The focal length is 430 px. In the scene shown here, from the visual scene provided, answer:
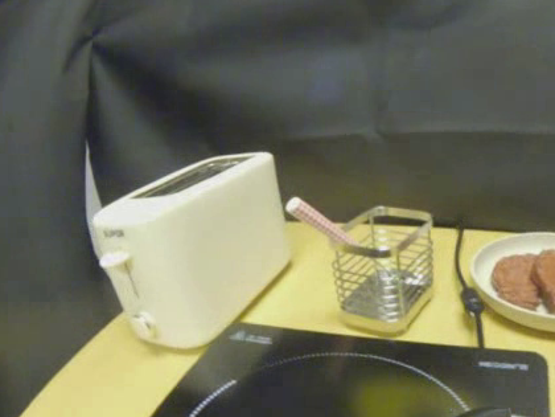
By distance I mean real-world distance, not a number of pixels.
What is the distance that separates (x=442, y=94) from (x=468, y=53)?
0.262ft

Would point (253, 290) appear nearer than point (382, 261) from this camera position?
No

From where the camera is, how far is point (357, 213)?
2.259 feet

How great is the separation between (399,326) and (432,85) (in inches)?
15.51

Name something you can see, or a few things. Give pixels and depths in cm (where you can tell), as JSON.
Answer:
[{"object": "white toaster", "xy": [190, 245], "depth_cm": 43.7}, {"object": "wire basket", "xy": [382, 265]}]

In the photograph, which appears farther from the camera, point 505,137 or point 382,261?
point 505,137

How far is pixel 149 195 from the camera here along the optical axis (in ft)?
1.636

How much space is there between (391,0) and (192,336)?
0.566 m

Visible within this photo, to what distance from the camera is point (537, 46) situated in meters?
0.482

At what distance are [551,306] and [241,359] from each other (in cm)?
31.8

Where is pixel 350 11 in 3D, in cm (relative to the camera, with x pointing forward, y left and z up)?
(59.9, -6.8, 34.7)

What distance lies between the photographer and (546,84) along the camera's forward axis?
487 millimetres

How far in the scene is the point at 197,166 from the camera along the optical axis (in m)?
0.586

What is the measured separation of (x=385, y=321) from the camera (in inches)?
15.74

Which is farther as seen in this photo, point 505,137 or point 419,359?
point 505,137

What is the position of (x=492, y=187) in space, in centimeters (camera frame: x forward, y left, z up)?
(56.7, -31.0, 4.3)

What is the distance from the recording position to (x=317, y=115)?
669mm

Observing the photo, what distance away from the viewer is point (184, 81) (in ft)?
2.525
